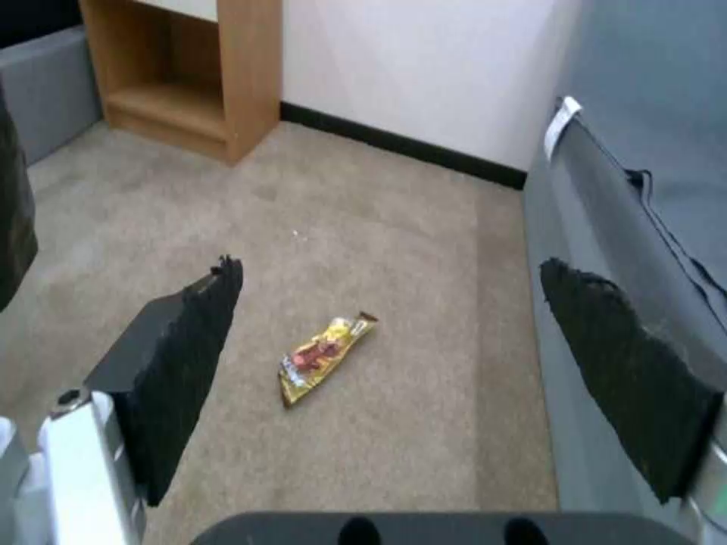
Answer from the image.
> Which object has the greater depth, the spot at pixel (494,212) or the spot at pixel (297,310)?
spot at pixel (494,212)
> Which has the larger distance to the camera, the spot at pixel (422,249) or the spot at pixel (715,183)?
spot at pixel (422,249)
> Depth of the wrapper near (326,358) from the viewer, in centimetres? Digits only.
62.7
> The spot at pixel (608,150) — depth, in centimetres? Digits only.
55.2
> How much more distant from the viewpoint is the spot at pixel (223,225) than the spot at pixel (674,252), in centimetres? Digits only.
47.2
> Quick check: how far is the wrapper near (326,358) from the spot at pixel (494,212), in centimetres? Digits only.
66.5
